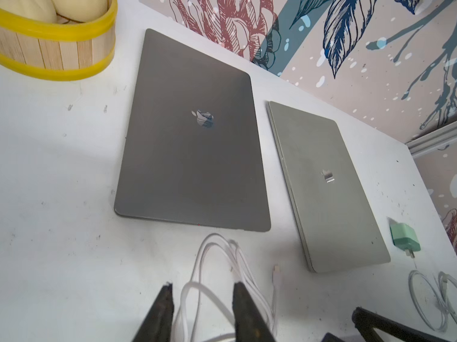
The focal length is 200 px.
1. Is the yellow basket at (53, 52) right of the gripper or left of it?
Left
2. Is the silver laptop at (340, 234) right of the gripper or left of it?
Right
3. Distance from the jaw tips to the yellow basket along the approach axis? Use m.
Around 0.197 meters
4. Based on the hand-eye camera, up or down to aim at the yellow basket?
Up
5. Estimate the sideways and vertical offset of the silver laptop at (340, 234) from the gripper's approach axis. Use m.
0.234 meters right / 0.147 meters down
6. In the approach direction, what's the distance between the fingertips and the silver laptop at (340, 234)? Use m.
Around 0.202 meters
